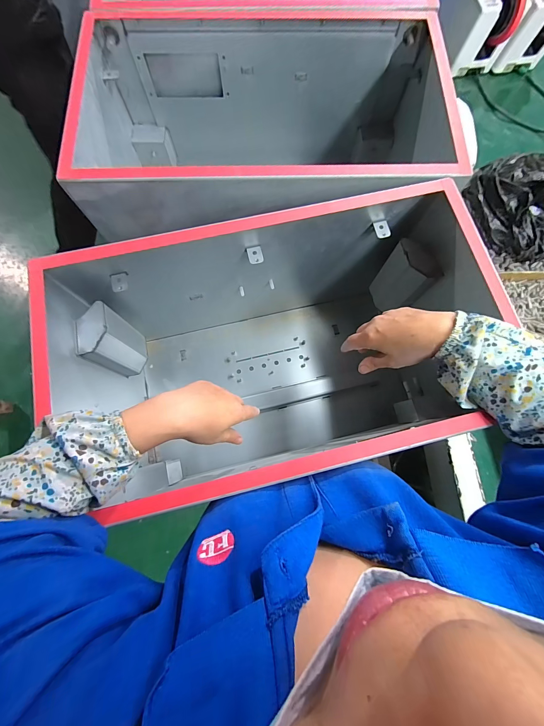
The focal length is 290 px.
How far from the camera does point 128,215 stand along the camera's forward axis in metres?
0.430

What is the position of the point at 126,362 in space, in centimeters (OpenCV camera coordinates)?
(-24.1, -0.2, 48.6)

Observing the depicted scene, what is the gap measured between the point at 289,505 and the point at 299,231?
0.360 metres

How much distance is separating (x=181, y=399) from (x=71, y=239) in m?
1.239

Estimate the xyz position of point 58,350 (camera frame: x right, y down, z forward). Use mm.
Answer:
(-263, -15, 363)

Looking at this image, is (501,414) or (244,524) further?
(501,414)

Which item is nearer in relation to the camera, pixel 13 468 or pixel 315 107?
pixel 13 468

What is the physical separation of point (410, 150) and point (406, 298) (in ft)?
0.940

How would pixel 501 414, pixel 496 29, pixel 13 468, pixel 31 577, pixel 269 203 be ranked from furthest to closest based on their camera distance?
pixel 496 29 → pixel 269 203 → pixel 501 414 → pixel 13 468 → pixel 31 577

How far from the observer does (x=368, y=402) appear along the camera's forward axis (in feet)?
2.050

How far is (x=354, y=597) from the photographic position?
0.091 meters

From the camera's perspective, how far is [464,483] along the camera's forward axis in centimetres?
56.6

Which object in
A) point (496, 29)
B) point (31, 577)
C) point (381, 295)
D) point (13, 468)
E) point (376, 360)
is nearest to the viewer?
point (31, 577)

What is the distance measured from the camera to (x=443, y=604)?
0.070 m

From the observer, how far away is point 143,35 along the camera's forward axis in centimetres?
45.5

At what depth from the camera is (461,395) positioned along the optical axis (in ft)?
0.965

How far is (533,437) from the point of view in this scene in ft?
0.936

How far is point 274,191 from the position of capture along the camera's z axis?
1.287ft

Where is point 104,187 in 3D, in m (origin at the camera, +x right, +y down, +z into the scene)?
(-0.216, -0.226, 0.379)

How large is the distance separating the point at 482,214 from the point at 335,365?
38.3 cm

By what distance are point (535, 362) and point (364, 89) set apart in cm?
56.9

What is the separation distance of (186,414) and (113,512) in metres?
0.113

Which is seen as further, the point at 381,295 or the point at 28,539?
the point at 381,295
